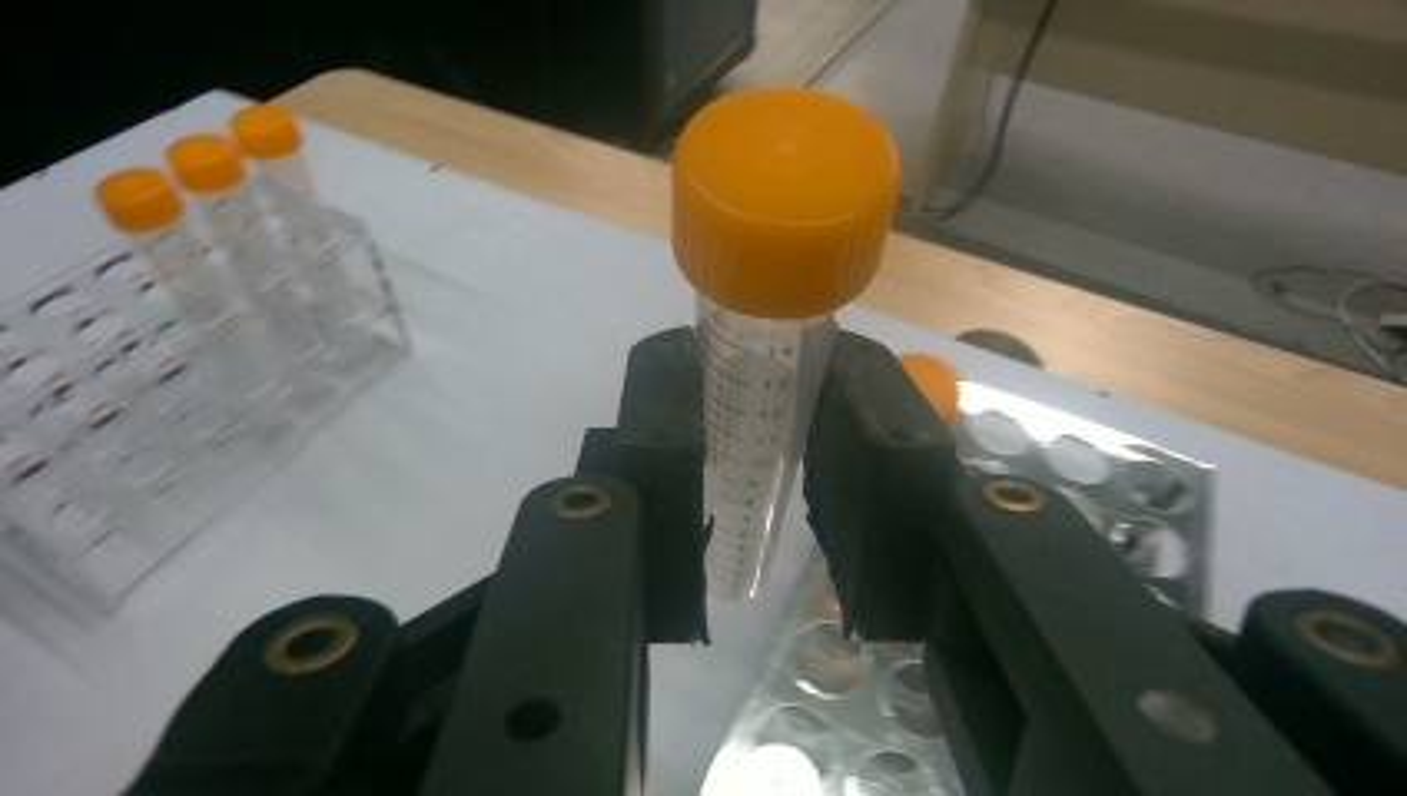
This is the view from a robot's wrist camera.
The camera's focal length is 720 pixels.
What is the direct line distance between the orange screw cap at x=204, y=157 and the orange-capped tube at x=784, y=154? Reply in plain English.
That's roughly 24.9 centimetres.

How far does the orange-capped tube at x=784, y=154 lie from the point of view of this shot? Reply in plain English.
The orange-capped tube at x=784, y=154 sits about 5.9 centimetres away.

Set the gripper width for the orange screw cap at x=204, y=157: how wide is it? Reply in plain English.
Around 1.8 centimetres, I'd say.

